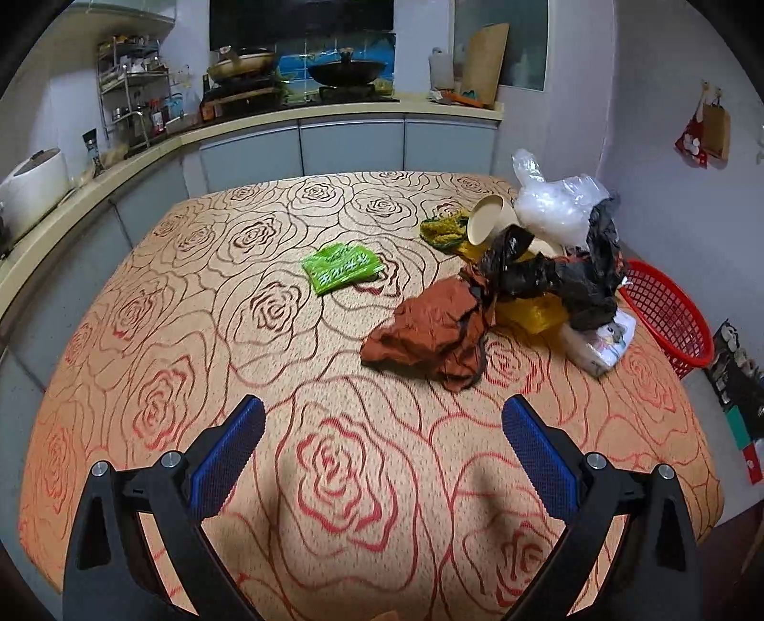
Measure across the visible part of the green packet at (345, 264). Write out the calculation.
Real size ≈ 6.4 cm
Edge pixels: (307, 275), (377, 255)
Size in the image = √((377 − 307)² + (275 − 255)²) = 73 px
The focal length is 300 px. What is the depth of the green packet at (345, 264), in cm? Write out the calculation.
Distance = focal length × real size ÷ size in the image = 300 × 6.4 ÷ 73 = 26.3 cm
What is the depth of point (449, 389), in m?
0.18
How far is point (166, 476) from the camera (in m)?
0.05
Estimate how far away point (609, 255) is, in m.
0.13
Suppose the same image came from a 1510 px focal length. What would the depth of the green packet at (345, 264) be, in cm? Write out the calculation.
Distance = focal length × real size ÷ size in the image = 1510 × 6.4 ÷ 73 = 132.4 cm
